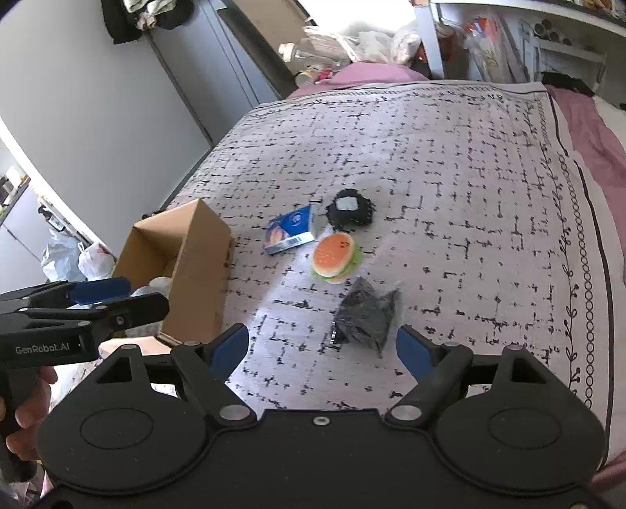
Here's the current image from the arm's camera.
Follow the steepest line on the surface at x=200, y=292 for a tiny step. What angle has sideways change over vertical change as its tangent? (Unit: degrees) 1 degree
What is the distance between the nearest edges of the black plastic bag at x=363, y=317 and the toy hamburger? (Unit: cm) 1.5 centimeters
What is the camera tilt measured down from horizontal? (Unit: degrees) 48 degrees
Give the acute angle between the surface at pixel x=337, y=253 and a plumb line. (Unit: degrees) 86 degrees
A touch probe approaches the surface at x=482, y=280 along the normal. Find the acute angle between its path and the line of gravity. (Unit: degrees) 0 degrees
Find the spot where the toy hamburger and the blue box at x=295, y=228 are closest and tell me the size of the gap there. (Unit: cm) 3.6 centimeters
